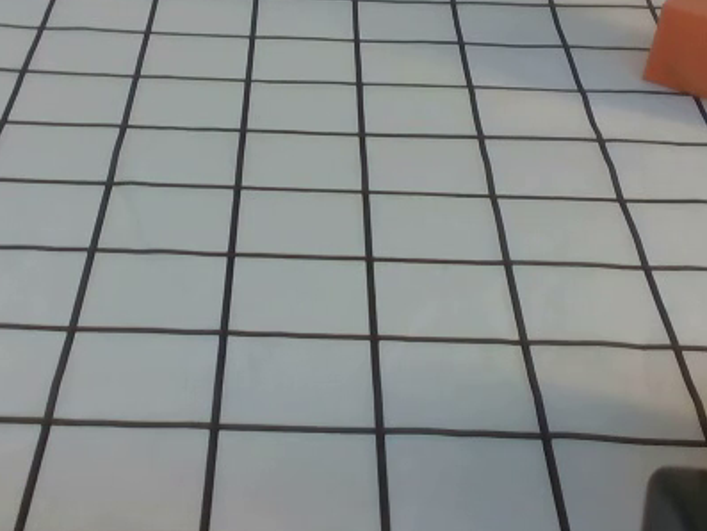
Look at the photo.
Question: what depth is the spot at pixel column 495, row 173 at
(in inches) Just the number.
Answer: 15.1

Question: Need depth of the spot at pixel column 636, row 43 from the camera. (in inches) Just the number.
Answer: 18.2

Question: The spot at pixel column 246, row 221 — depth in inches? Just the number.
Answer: 13.9

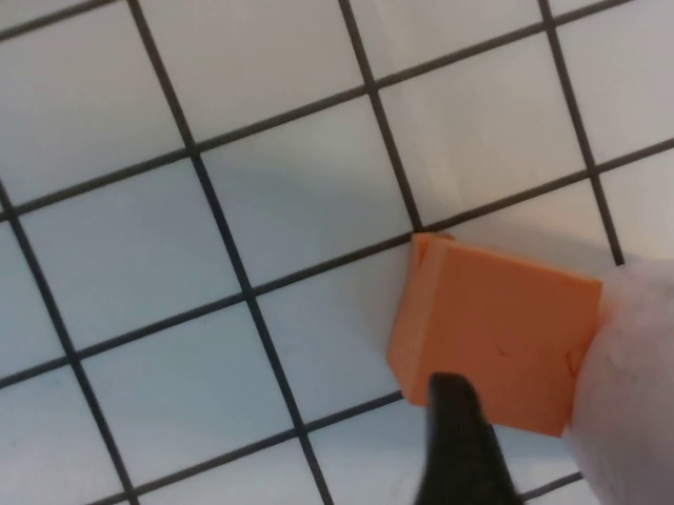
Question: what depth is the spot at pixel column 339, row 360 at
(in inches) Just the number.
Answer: 7.0

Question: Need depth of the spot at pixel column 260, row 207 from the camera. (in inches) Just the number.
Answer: 6.8

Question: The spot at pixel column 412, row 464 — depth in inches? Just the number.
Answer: 7.4

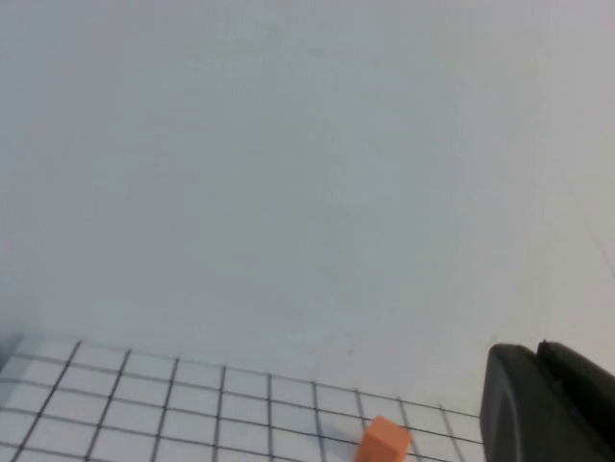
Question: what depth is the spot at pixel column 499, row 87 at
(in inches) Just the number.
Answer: 19.7

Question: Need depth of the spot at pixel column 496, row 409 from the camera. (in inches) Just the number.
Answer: 4.2

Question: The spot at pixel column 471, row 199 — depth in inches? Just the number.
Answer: 21.1

